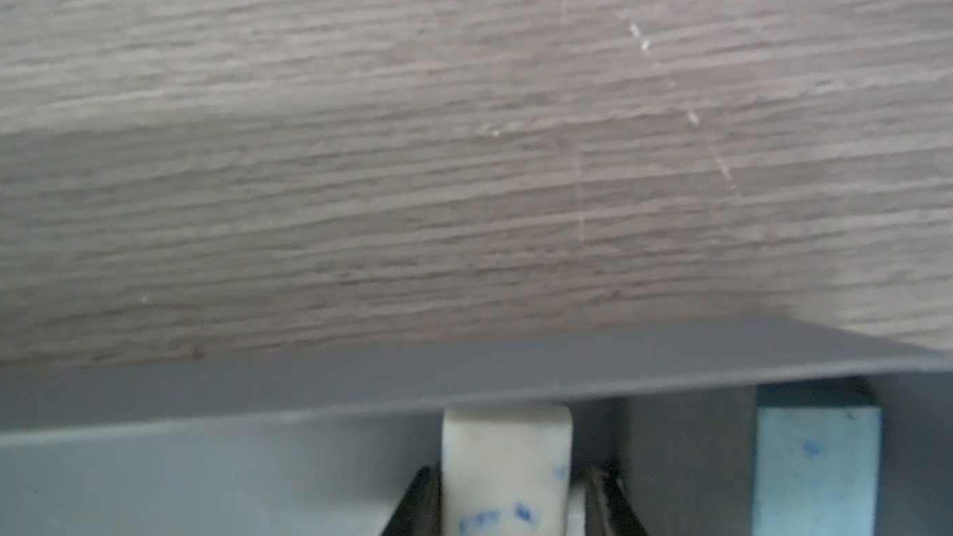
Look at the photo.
Prompt: If one sentence says the matte dark grey storage box at pixel (166, 498) is not left of centre and another says the matte dark grey storage box at pixel (166, 498) is not right of centre, which sentence is correct, the first or the second?
Response: The second.

Prompt: If I drag the blue eraser at pixel (820, 420) straight toward the white eraser at pixel (502, 449), which way does it move in the image, right or left?
Response: Left.

Prompt: From the camera's angle, does the blue eraser at pixel (820, 420) head right if it's pushed at the white eraser at pixel (502, 449)?
Response: No.

